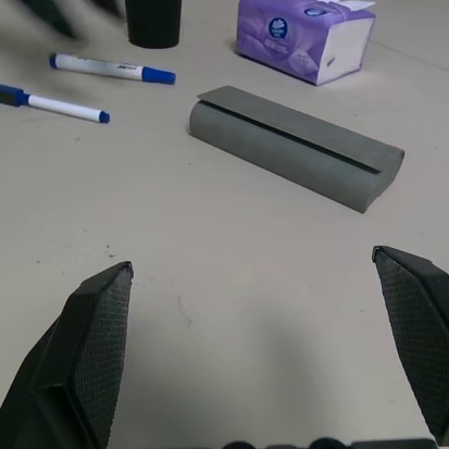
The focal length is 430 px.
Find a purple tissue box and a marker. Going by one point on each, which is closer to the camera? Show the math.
Purple tissue box: at (307, 37), depth ≈ 43.7 cm
Marker: at (2, 94), depth ≈ 36.6 cm
Compare the depths: 36.6 < 43.7
Answer: marker
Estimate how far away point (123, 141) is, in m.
0.338
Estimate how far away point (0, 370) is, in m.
0.181
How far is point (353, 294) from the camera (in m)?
0.231
